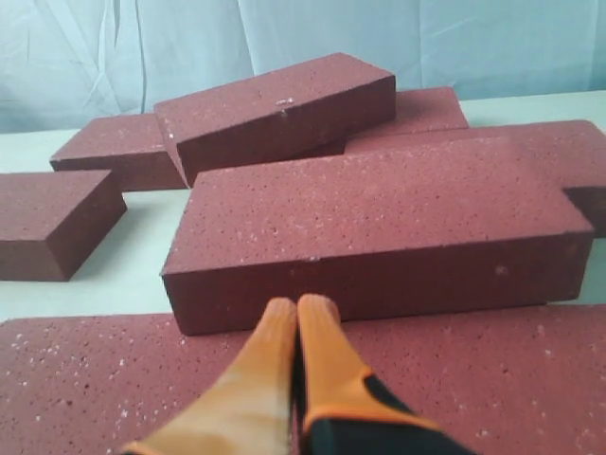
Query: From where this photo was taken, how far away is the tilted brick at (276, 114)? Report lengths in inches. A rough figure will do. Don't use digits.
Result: seventeen inches
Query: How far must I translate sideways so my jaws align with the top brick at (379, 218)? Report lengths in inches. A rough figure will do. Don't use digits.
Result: two inches to the right
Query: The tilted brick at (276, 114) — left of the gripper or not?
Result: yes
